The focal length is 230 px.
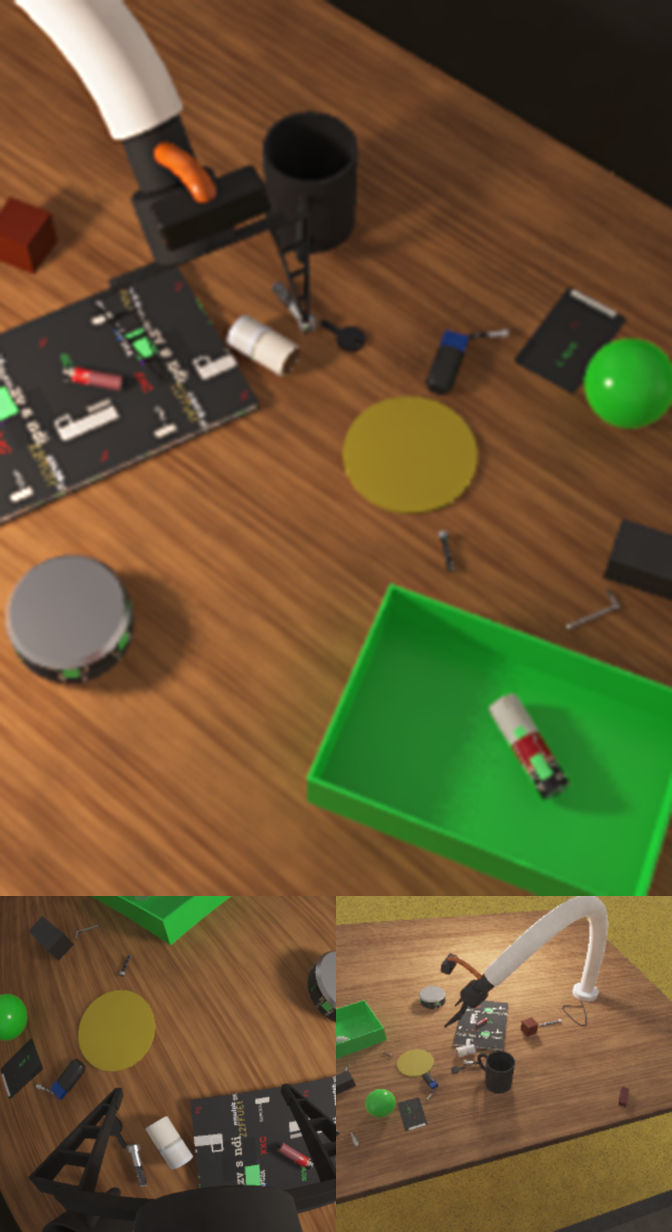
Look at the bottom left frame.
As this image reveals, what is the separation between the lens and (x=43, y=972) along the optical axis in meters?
0.305

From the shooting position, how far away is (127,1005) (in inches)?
10.31

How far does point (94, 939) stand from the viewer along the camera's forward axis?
29.3 centimetres

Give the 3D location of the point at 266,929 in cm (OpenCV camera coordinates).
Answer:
(12.8, -17.6, 24.4)

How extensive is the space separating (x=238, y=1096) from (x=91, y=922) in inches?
13.01

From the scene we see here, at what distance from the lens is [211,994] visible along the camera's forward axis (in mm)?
248

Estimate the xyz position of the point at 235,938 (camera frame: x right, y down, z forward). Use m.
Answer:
(0.085, -0.160, 0.251)

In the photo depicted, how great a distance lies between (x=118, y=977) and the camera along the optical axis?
0.274 meters

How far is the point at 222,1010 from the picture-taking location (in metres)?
0.243

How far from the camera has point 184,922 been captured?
0.802 feet

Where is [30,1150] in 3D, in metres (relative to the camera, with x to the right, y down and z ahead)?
(-0.197, 0.124, 0.271)

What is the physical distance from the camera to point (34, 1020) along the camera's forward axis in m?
0.295

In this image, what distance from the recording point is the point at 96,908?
0.998 feet
